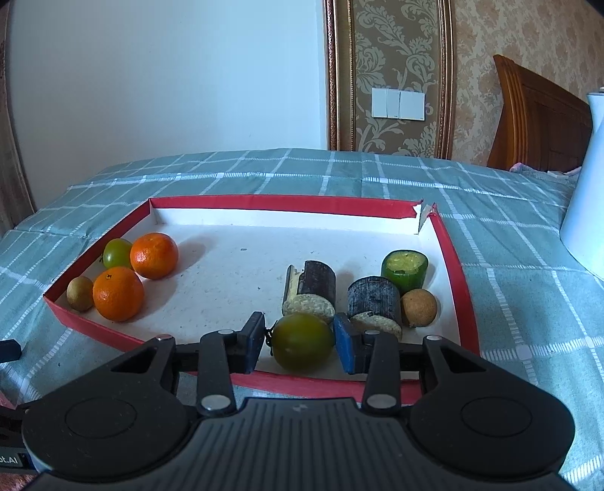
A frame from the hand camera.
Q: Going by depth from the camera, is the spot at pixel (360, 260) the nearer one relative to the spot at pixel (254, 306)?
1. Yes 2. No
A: 2
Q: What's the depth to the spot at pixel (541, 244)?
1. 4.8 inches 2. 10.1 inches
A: 2
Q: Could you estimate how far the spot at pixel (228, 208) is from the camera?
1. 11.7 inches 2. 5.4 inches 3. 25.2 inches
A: 1
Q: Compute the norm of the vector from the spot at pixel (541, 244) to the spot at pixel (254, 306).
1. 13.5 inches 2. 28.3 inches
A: 1
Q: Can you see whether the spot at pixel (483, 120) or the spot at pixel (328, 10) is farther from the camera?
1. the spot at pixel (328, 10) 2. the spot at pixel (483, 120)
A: 2
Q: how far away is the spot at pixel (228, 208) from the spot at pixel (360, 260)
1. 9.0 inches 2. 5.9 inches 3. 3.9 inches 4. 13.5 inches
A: 2
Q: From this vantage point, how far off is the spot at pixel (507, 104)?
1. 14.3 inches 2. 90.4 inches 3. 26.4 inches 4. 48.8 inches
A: 3
